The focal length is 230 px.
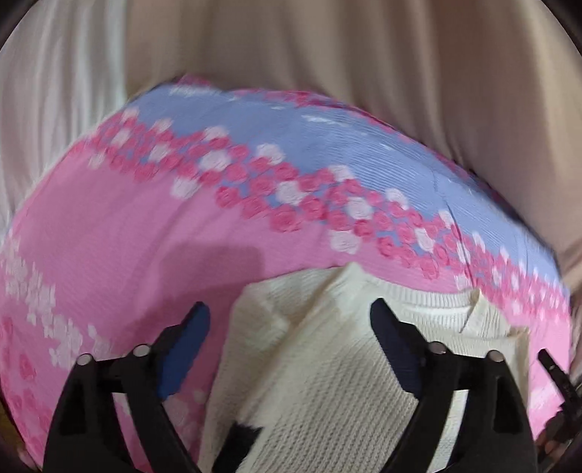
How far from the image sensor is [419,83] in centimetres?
31.3

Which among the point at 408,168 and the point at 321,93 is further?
the point at 321,93

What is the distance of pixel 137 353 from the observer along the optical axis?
0.07 meters

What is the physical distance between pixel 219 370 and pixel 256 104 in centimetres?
40.7

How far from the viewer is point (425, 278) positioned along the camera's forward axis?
0.26 m

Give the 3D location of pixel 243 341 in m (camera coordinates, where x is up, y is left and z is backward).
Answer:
(-0.086, 0.038, -0.174)

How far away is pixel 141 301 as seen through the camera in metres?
0.17

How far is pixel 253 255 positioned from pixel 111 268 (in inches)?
5.97

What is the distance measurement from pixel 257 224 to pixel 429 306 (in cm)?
22.2

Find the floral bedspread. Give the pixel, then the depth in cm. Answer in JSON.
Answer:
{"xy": [120, 227], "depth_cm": 20.6}

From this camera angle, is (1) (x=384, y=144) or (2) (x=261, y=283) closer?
(2) (x=261, y=283)

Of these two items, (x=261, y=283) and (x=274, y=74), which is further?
(x=274, y=74)

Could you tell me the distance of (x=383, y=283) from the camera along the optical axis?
0.23 m

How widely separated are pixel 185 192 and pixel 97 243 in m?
0.12

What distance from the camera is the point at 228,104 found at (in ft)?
1.16

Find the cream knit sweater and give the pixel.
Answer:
[326,369]

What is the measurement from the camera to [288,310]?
19.4 centimetres

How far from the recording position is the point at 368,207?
0.30m

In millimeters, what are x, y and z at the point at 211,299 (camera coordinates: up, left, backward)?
(-57, 72, -196)
